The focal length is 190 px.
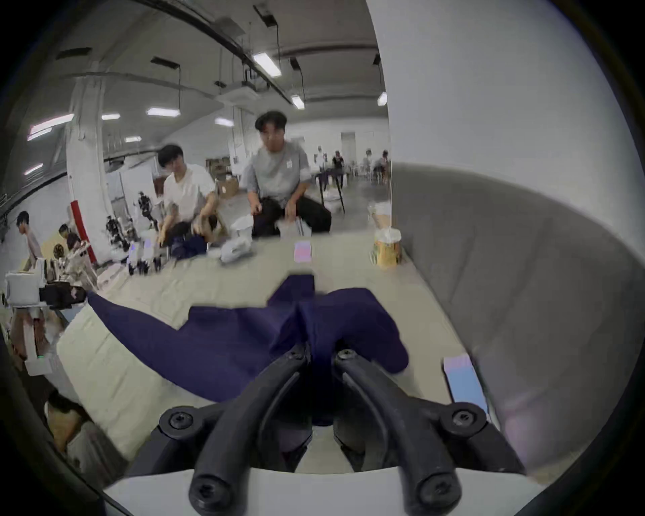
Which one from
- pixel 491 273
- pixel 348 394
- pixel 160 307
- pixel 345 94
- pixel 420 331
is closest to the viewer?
pixel 348 394

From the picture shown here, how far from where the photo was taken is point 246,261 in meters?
0.831

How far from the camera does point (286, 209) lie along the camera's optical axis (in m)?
1.330

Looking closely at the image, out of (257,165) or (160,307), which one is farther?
(257,165)

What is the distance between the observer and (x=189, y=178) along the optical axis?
125.3 centimetres

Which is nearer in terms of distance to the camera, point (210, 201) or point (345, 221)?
point (210, 201)

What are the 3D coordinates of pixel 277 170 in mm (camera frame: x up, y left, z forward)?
(637, 325, 1269)

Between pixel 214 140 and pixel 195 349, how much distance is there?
8594mm

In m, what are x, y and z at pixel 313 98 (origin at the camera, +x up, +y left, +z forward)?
(5.981, 0.320, 5.525)

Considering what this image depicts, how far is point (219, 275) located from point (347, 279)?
527 millimetres

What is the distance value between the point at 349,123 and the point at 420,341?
7523 mm

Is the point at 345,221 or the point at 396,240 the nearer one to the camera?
the point at 396,240

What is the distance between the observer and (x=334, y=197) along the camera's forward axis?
2988 mm

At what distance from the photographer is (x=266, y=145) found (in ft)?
3.737

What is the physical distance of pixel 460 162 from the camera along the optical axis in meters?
0.372

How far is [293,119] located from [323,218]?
6.864 metres

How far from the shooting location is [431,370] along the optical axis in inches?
12.59

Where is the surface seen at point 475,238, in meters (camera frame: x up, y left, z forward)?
(0.042, -0.314, 0.309)

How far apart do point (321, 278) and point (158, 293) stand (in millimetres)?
737

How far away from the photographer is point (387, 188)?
4.928 meters

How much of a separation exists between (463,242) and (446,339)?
0.238m

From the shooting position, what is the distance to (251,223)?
1.503 meters

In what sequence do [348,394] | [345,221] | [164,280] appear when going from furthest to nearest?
[345,221] → [164,280] → [348,394]
